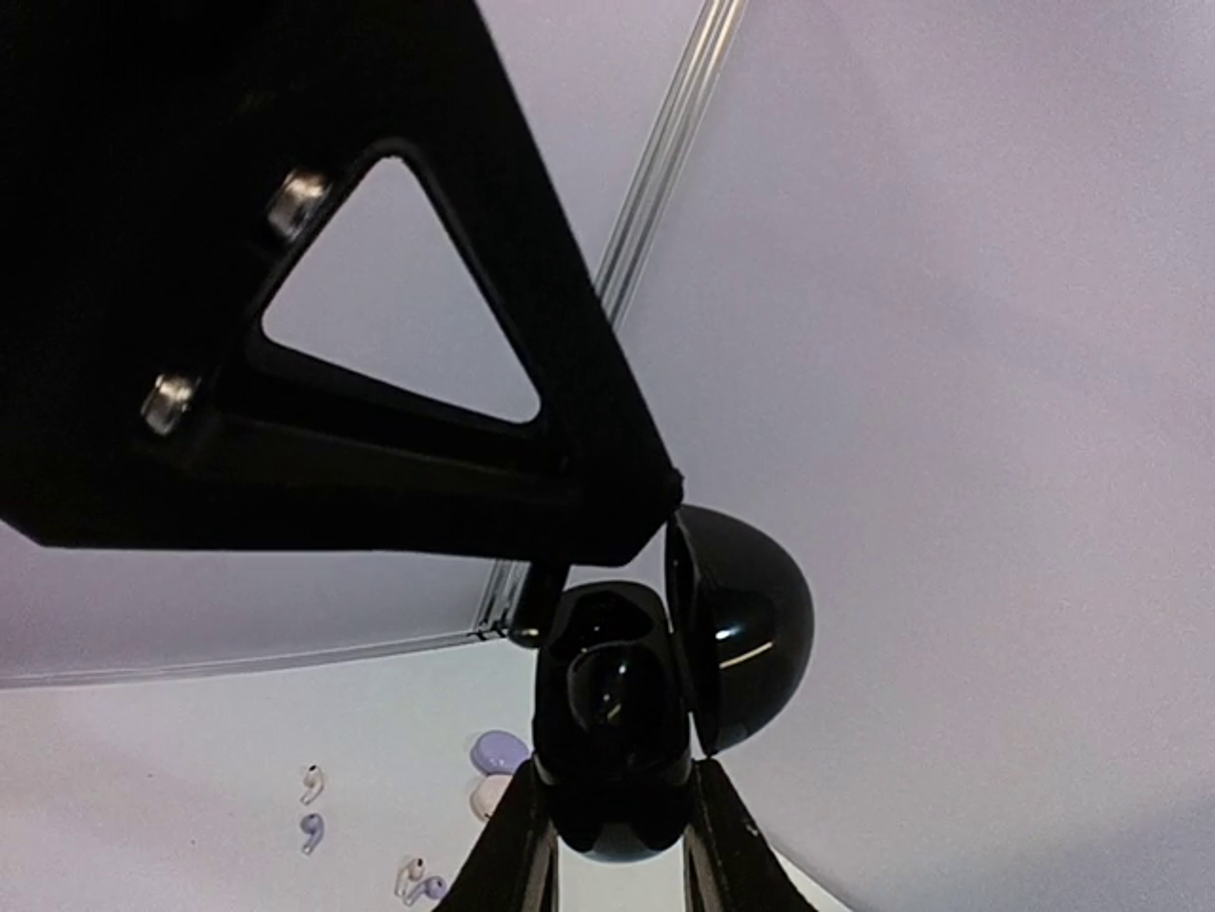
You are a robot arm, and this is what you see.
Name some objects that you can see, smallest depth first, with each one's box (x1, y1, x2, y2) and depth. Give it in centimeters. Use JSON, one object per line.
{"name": "white earbud", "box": [395, 859, 425, 899], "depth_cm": 37.9}
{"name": "white earbud", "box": [300, 764, 325, 806], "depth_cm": 41.7}
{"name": "purple earbud", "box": [471, 732, 530, 775], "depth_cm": 51.5}

